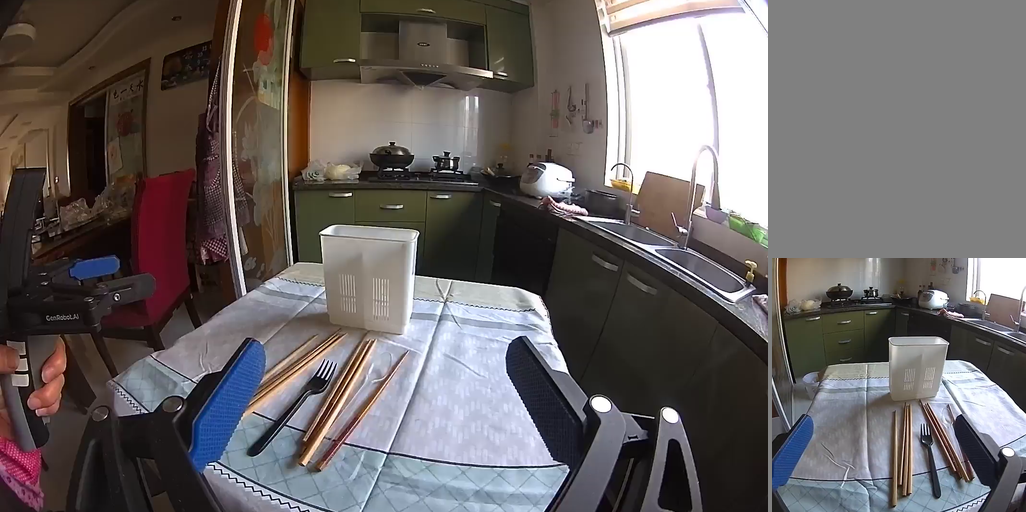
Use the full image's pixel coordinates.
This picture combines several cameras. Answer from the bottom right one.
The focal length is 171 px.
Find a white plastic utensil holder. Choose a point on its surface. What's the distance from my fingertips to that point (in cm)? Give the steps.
Where the fingertips would meet: at (883, 413), depth ≈ 13.1 cm
White plastic utensil holder: at (917, 369), depth ≈ 40.3 cm
Ahead = object depth - fingertip depth = 40.3 - 13.1 = 27.2 cm
Right of the fingertips ≈ 8.2 cm
Down from the fingertips ≈ -3.4 cm
Straight-line distance = √(ahead² + right² + down²) = √(27.2² + 8.2² + (-3.4)²) = 28.6 cm
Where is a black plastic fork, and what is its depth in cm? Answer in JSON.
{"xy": [929, 457], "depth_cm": 28.1}
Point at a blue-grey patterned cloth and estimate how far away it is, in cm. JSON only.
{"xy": [843, 409], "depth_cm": 41.0}
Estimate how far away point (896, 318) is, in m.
1.947
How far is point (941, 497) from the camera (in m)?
0.205
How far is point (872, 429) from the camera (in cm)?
35.1
